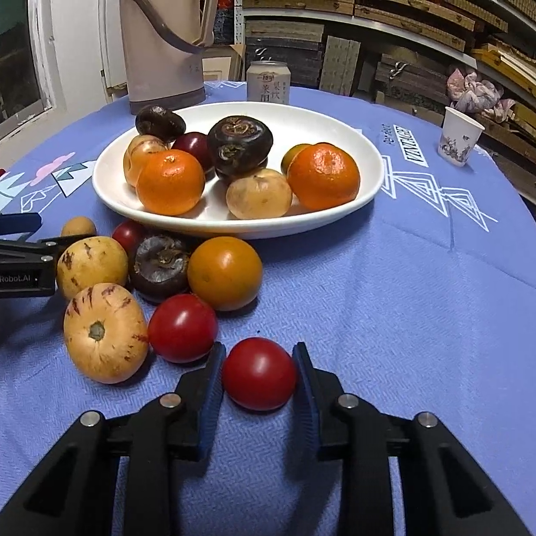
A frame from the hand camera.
Does the red tomato fit in 6 centimetres of space side to side?
yes
What depth would a depth sensor at the camera report for the dark fruit?
13.6 centimetres
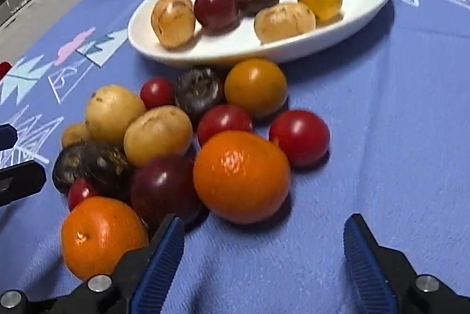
Does the orange fit in 8.1 centimetres of space side to side?
yes
What depth would a depth sensor at the camera report for the orange?
13.5 centimetres
